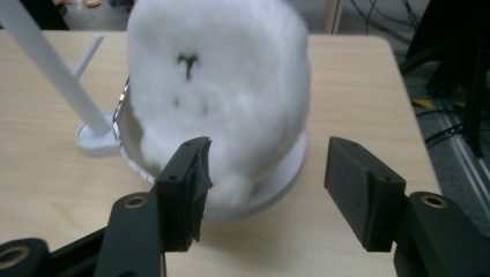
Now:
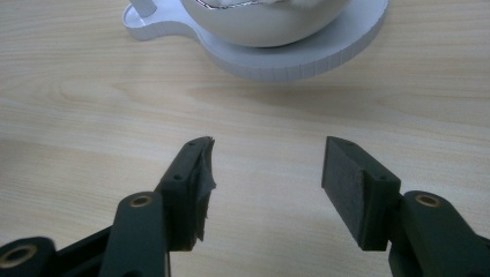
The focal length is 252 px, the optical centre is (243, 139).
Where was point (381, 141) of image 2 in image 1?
out of view
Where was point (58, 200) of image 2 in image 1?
out of view
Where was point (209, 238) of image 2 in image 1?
out of view
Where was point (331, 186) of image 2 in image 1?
on the gripper
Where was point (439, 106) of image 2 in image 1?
[338, 262]
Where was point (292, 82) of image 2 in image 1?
[223, 223]
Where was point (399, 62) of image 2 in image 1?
[310, 213]
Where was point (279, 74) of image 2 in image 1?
[211, 217]
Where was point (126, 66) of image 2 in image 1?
[71, 184]
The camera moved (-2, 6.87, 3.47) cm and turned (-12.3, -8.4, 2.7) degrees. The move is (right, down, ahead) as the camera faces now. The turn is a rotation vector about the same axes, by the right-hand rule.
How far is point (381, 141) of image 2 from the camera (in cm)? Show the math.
Same point in image 1: out of view, so can't triangulate
Estimated depth ~ 15.4 cm
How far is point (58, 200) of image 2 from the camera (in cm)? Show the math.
Same point in image 1: out of view, so can't triangulate
Estimated depth ~ 19.2 cm
